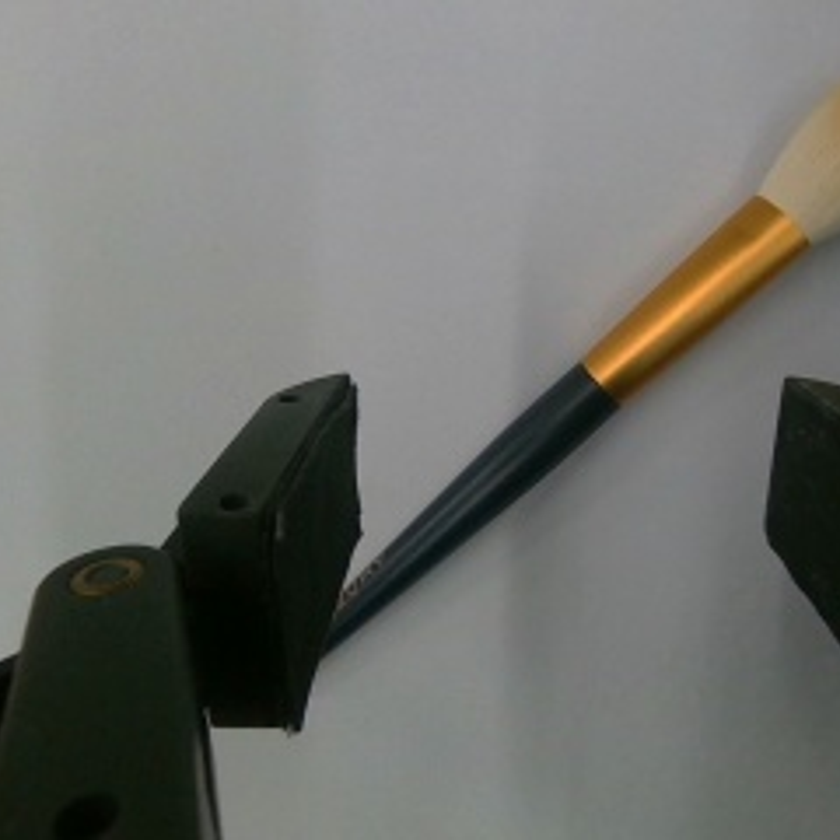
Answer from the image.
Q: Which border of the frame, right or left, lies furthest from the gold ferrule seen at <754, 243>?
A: left
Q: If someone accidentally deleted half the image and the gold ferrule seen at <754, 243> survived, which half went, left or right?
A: left
